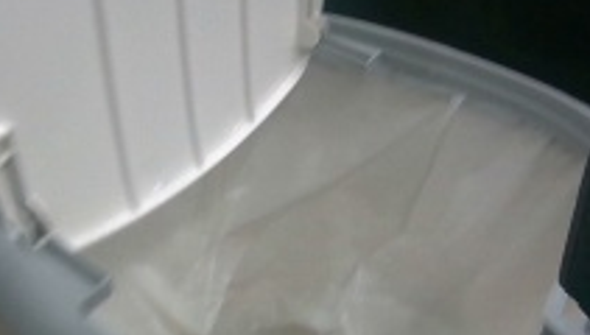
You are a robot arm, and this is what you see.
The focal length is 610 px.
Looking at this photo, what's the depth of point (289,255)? 31.4 centimeters
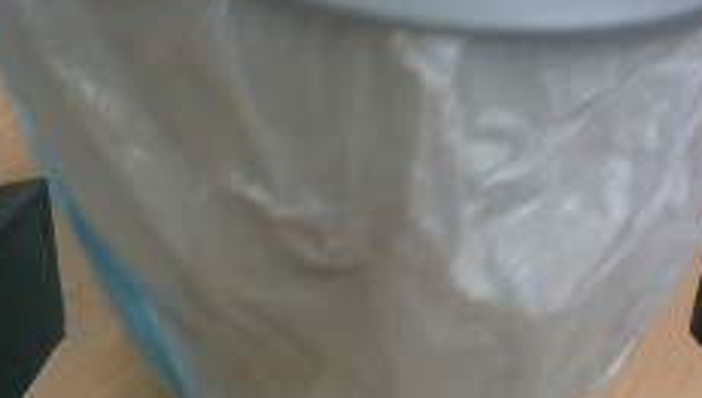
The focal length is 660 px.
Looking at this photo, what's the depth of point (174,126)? 15.0 centimeters
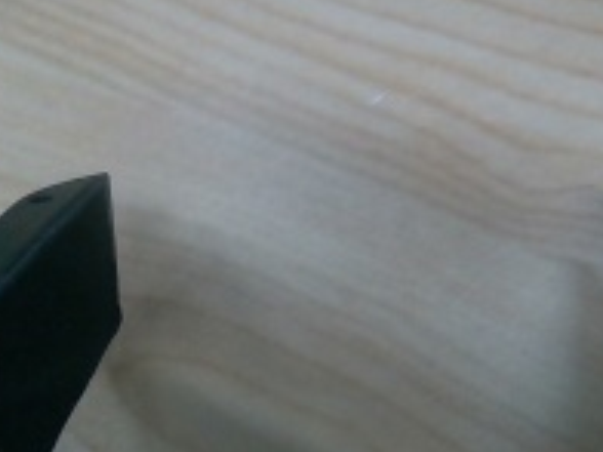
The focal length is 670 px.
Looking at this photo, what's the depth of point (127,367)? 11.3 centimeters
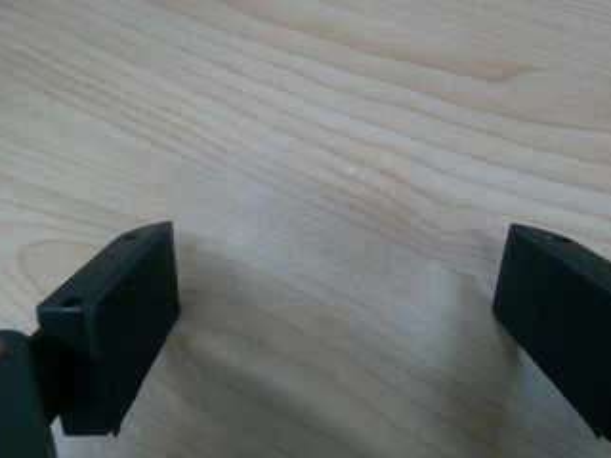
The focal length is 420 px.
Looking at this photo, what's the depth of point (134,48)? 15.1 centimeters
